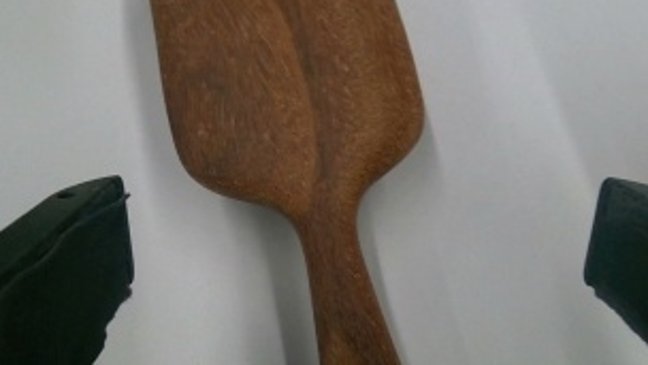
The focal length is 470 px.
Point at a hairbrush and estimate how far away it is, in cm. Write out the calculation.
Position in the image: (293, 73)
Opposite edges: (190, 173), (416, 139)
Apparent size = √((416 − 190)² + (173 − 139)²) = 229 px
True size ≈ 7.0 cm
Distance from the camera = focal length × true size / apparent size = 470 × 7.0 / 229 = 14.4 cm
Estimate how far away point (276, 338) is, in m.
0.153
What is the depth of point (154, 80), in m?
0.187
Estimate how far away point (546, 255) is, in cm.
16.4
